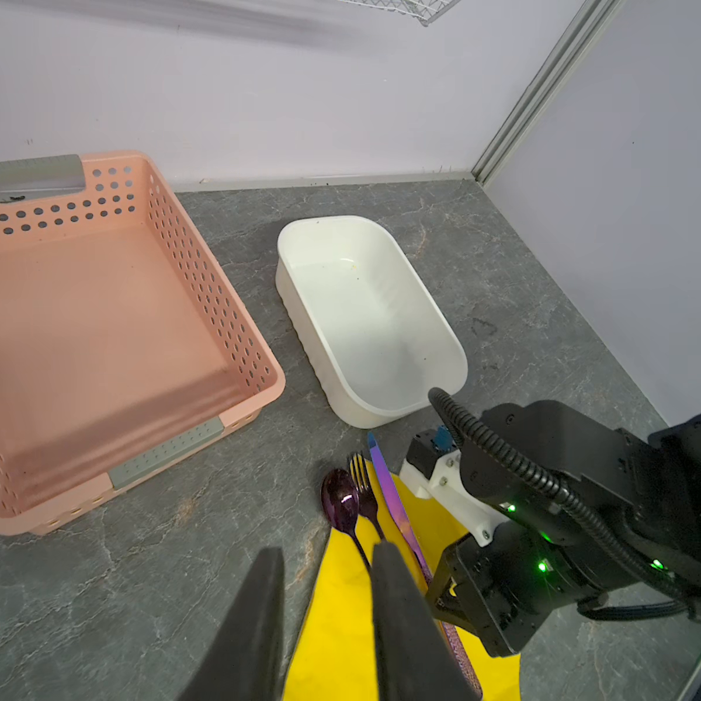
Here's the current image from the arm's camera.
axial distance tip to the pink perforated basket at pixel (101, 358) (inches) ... 11
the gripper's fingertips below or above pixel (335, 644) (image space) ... above
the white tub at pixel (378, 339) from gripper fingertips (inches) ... 16
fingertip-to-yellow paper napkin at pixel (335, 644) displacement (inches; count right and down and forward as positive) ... 1, 10, 5
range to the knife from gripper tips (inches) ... 13
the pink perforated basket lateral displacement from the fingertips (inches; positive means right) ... -8
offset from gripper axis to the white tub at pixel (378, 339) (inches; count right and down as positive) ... 3, 5
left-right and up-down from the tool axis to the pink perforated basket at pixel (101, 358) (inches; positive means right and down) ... -8, 4
